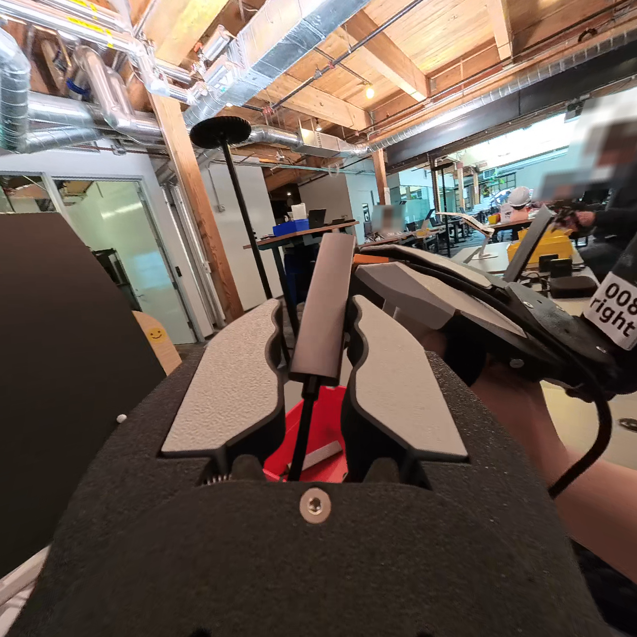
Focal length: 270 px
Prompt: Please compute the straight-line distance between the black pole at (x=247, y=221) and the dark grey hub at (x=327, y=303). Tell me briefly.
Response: 79.0 in or so.

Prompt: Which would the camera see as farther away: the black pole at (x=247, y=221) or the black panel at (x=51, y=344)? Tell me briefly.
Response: The black pole, I'd say.

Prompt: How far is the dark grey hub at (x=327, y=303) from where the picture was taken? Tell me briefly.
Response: About 5.1 in from the camera.

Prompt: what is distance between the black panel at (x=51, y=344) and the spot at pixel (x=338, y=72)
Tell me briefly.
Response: About 212.7 in apart.

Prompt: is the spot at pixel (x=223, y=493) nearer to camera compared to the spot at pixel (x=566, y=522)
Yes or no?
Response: Yes.

